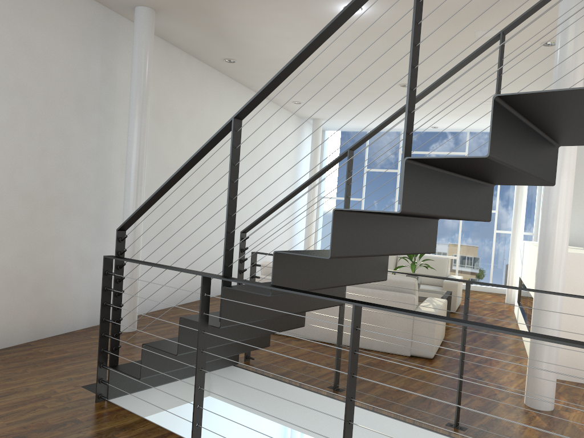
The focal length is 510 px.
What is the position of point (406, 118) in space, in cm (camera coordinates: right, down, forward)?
(35, -34, 153)

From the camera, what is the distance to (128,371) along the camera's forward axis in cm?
241

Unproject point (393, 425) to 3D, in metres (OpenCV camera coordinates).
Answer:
(0.51, 0.97, 2.54)

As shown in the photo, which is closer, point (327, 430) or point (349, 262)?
point (349, 262)

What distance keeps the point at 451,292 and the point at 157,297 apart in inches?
114

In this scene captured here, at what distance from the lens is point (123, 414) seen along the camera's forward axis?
2.31 m

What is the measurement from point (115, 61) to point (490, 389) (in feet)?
11.5

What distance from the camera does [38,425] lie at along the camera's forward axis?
2.14 metres

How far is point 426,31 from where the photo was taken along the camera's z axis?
149 inches

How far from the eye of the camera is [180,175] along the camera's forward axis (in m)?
2.21

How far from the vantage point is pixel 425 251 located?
2.32 m

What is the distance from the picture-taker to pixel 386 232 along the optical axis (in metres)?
2.00

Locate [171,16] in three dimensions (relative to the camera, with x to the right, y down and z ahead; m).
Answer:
(-0.92, -1.64, 3.85)

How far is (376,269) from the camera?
248 cm

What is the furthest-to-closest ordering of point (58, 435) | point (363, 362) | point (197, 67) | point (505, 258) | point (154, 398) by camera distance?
1. point (505, 258)
2. point (197, 67)
3. point (363, 362)
4. point (154, 398)
5. point (58, 435)

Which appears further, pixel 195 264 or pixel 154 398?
pixel 195 264

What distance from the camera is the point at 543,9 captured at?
129 inches

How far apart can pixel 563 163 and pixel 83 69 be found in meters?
3.17

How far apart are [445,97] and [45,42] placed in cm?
415

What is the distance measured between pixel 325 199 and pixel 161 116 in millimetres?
4481

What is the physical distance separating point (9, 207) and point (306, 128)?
5.29m

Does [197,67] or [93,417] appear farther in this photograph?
[197,67]

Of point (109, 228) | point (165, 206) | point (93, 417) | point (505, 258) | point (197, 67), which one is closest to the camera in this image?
point (93, 417)
